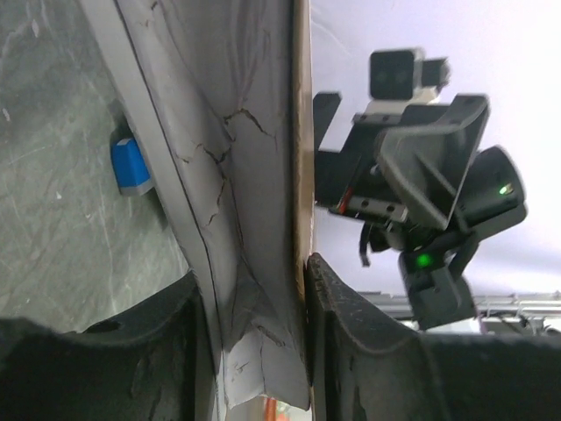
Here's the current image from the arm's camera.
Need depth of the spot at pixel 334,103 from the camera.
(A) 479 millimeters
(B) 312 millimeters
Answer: (B)
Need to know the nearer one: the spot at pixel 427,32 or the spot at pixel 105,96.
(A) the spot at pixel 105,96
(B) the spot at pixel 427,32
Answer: (A)
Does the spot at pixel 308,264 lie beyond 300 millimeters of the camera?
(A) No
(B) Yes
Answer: (A)
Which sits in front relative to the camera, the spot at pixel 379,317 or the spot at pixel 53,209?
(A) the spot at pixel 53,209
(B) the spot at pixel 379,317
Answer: (B)
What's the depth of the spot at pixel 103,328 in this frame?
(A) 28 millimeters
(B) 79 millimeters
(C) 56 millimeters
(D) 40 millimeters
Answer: (B)
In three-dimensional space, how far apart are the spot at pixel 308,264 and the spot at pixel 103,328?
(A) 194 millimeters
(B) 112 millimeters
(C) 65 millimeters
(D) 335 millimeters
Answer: (C)
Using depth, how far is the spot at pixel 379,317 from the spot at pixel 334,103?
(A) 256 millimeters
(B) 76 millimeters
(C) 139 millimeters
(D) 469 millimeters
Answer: (A)
